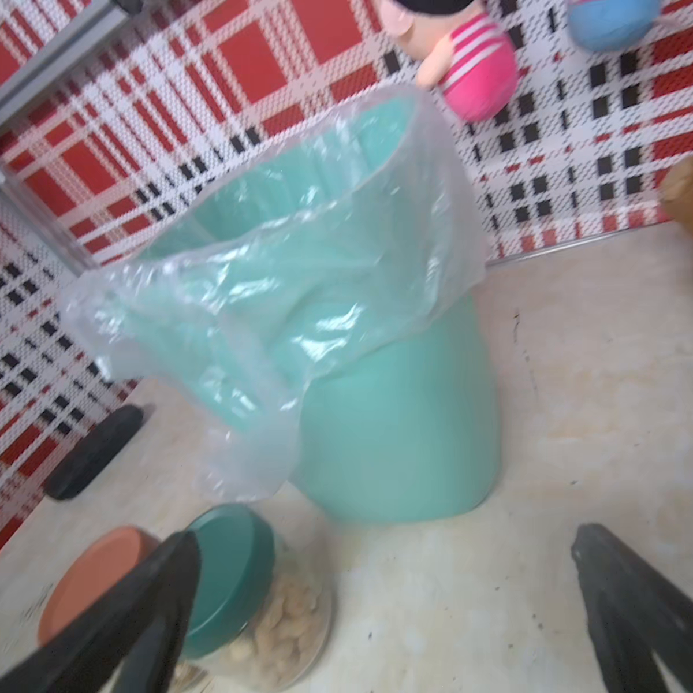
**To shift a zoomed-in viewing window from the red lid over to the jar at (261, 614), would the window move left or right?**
right

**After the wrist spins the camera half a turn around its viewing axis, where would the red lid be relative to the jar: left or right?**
right

